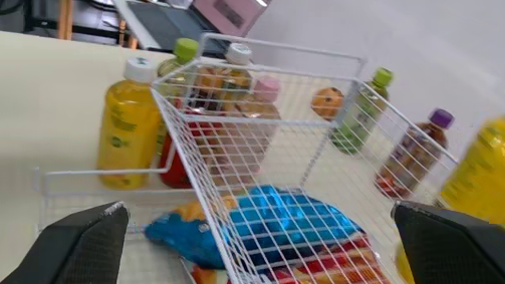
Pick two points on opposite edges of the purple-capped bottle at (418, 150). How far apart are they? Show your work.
True size ≈ 15.2 cm
Edges: (386, 195), (446, 111)
Size in the image = √((446 - 386)² + (195 - 111)²) = 103 px
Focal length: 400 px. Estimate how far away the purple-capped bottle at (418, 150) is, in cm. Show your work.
Distance from the camera = focal length · true size / size in the image = 400 · 15.2 / 103 = 59.0 cm
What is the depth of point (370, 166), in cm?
66.7
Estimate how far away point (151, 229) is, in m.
0.405
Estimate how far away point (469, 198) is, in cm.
18.8
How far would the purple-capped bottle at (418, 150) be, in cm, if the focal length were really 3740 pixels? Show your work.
Distance from the camera = focal length · true size / size in the image = 3740 · 15.2 / 103 = 551.9 cm
